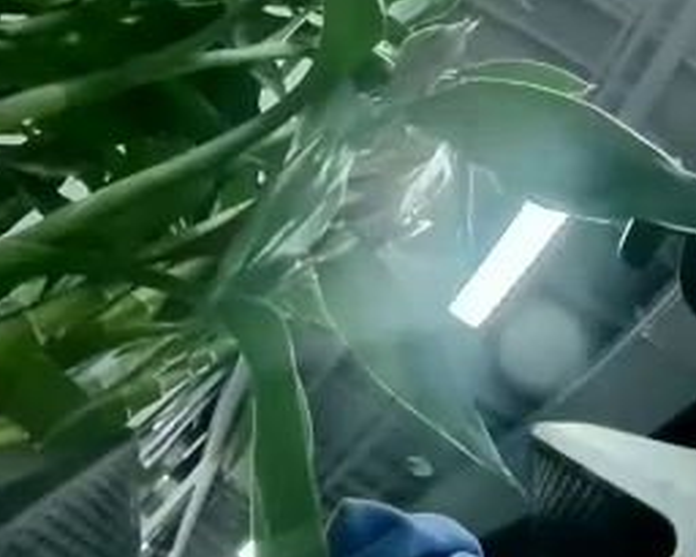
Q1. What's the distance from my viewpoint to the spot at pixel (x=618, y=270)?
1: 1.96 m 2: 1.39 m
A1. 1

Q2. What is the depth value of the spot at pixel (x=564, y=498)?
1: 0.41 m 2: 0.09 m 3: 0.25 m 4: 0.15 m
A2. 2

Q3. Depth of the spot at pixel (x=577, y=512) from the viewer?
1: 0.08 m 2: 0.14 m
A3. 1

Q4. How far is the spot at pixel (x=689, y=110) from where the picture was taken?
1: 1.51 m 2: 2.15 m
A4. 1

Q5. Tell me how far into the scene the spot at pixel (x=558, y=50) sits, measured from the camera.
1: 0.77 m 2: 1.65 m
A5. 2

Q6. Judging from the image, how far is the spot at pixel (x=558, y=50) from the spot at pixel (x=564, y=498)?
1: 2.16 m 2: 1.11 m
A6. 1

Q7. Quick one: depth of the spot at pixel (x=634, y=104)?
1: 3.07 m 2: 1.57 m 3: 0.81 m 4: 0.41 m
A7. 2

